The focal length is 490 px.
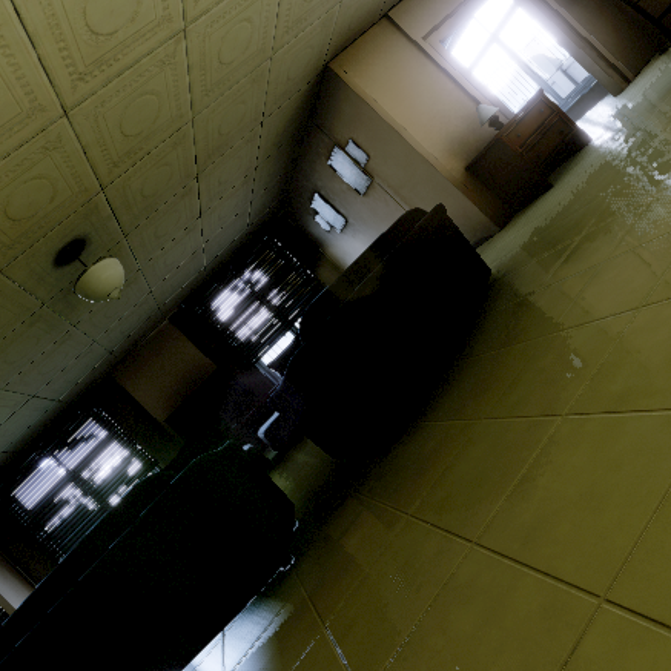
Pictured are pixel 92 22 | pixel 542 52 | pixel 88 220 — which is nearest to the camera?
pixel 92 22

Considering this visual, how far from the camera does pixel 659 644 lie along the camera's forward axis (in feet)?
2.74

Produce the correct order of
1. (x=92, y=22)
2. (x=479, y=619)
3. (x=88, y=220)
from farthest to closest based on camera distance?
(x=88, y=220) > (x=92, y=22) > (x=479, y=619)

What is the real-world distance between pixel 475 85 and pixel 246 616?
241 inches

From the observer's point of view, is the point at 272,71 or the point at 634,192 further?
the point at 272,71

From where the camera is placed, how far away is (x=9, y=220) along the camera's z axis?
129 inches

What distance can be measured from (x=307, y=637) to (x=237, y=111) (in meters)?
4.53

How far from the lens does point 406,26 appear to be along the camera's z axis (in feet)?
19.6

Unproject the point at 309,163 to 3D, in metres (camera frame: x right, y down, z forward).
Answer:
(-0.42, -2.65, 7.50)

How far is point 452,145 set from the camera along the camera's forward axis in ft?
19.1

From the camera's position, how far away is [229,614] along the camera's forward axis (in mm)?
2441

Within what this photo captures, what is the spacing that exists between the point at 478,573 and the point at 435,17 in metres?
6.64

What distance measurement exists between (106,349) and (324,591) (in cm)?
617

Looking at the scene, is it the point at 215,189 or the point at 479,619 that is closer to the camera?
the point at 479,619

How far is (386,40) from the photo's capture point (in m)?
5.91

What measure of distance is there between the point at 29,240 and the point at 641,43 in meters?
7.92

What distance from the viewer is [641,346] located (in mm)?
1561

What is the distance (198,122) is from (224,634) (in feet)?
13.0

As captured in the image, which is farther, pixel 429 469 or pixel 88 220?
pixel 88 220

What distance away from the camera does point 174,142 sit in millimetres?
4245

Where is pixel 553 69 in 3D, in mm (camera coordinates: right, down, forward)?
(6770, -8312, 15596)

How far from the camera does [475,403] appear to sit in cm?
229

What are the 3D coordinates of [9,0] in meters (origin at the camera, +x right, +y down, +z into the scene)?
(-1.49, -1.53, 2.15)
